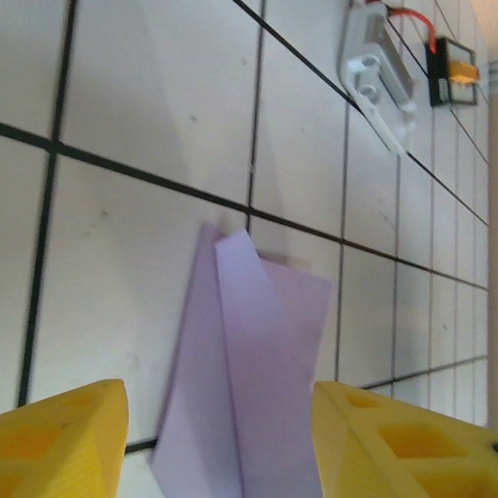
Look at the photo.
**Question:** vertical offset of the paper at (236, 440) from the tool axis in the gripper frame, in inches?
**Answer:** 3.6 in down

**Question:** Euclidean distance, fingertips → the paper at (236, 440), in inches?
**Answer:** 4.4 in

